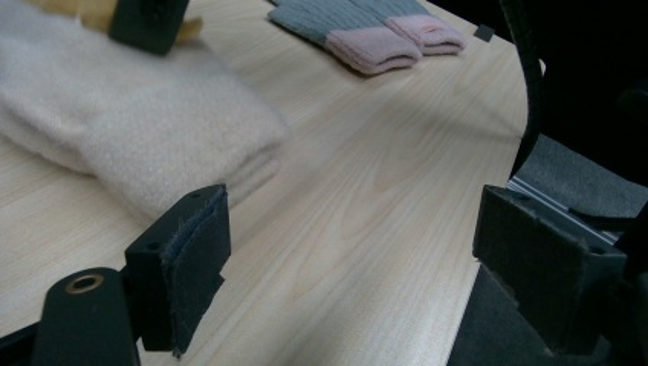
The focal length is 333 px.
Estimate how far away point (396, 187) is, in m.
0.202
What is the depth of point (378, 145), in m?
0.223
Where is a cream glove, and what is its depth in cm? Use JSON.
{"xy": [130, 122], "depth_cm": 13.9}
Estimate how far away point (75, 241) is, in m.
0.136
